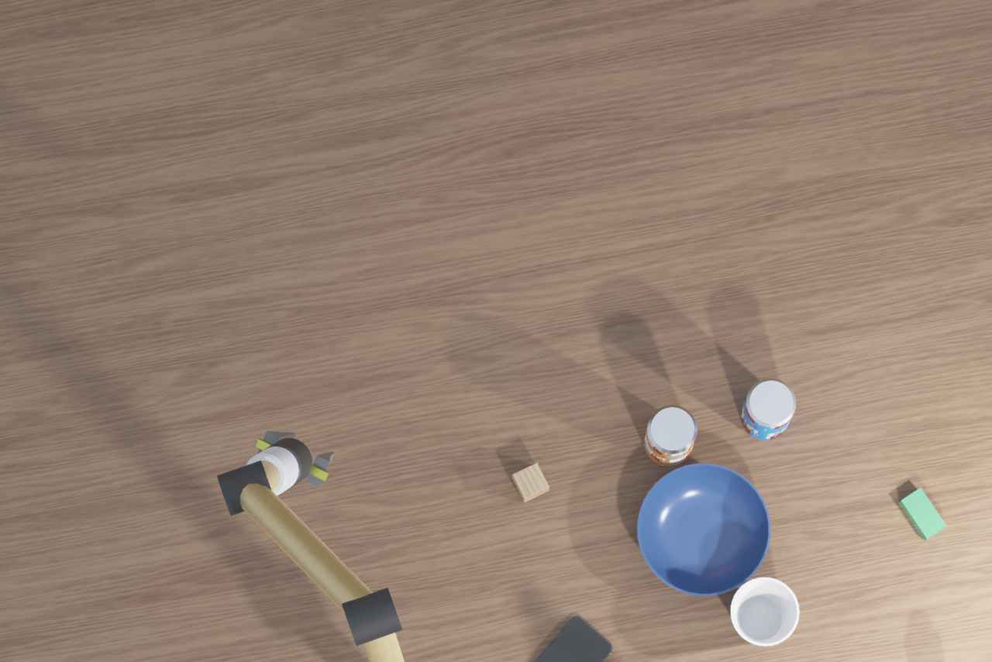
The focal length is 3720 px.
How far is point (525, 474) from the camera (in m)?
5.00
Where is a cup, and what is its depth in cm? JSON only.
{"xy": [765, 612], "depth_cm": 500.4}
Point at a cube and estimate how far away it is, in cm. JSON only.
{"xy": [530, 482], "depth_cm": 500.2}
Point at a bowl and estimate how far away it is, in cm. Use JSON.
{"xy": [704, 529], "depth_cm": 502.4}
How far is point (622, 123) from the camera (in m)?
5.13
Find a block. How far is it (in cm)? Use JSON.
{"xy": [922, 514], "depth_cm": 500.7}
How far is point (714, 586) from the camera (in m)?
4.99
